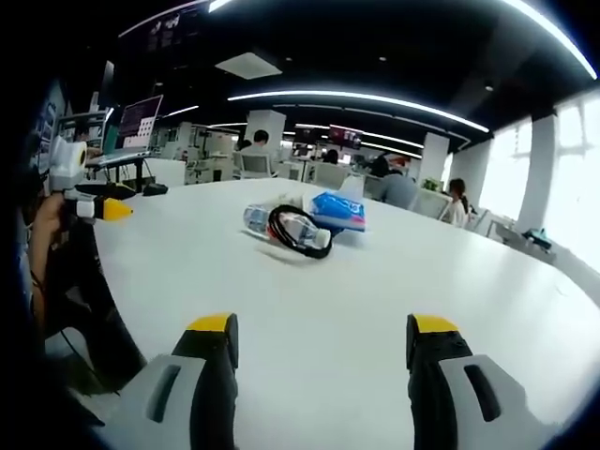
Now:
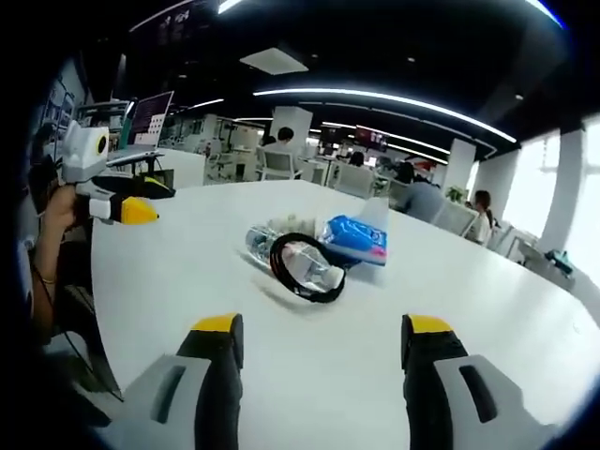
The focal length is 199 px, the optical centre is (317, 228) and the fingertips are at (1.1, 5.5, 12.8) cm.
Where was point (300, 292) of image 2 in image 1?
[297, 245]
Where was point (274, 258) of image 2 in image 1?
[273, 223]
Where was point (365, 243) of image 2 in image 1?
[345, 212]
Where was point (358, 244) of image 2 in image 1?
[340, 213]
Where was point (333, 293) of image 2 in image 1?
[323, 251]
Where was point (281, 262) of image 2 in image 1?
[280, 225]
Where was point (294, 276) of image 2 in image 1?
[291, 234]
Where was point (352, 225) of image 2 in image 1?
[334, 199]
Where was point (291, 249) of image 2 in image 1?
[285, 217]
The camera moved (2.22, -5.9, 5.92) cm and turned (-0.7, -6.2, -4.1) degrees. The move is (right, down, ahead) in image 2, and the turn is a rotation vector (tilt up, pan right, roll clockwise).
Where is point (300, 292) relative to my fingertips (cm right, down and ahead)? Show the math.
Match in image 1: (297, 245)
Lens distortion: small
With the camera's turn undone = (297, 245) rotated by (0.7, 6.2, 4.1) degrees = (318, 242)
Parallax in y = 242 - 292 = -50 px
Pixels from centre = 242 - 228 = 14 px
Depth = (focal length * move down - pixels from centre * move ahead) / parallax = (199 * (-5.9) - 14 * 5.92) / (-50) = (-1174.1 - 82.88) / (-50) = -1256.98 / (-50) = 25.1 cm
Right of the camera ~ -2.2 cm
Down from the camera ~ 8.4 cm
From the fingertips = (right, down, depth) - fingertips = (-2.2, 8.4, 25.1) - (1.1, 5.5, 12.8) = (-3.3, 2.9, 12.3) cm
Between the fingers? no
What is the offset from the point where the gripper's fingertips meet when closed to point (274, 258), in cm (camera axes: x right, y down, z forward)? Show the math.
Match in image 1: (273, 223)
Lens distortion: small
With the camera's turn undone = (273, 223) rotated by (0.7, 6.2, 4.1) degrees = (296, 218)
Parallax in y = 218 - 258 = -40 px
Pixels from centre = 218 - 228 = -10 px
Depth = (focal length * move down - pixels from centre * move ahead) / parallax = (199 * (-5.9) - (-10) * 5.92) / (-40) = (-1174.1 - (-59.2)) / (-40) = -1114.9 / (-40) = 27.9 cm
Right of the camera = (x - centre x) * depth / focal length = (274 - 317) * 27.9 / 199 = -6.0 cm
Down from the camera = (y - centre y) * depth / focal length = (258 - 228) * 27.9 / 199 = 4.2 cm
From the fingertips = (right, down, depth) - fingertips = (-6.0, 4.2, 27.9) - (1.1, 5.5, 12.8) = (-7.1, -1.3, 15.1) cm
Between the fingers? no
